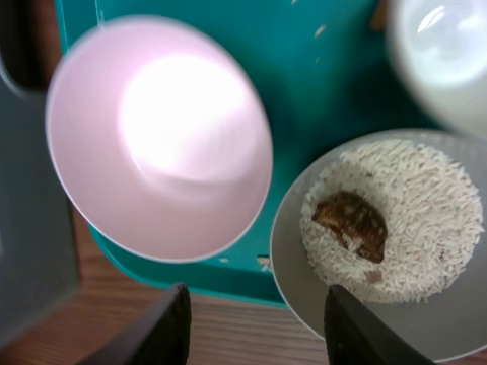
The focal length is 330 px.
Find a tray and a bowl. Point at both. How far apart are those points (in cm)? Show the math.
Tray: pixel (334, 95), depth ≈ 17.8 cm
Bowl: pixel (160, 142), depth ≈ 20.7 cm
Difference across the image ≈ 10.5 cm
Depth difference = 20.7 − 17.8 = 2.9 cm
Total distance = √(difference across the image² + depth difference²) = √(10.5² + 2.9²) = 10.9 cm
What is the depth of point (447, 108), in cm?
16.2
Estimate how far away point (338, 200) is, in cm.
17.7
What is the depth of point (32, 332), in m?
0.30
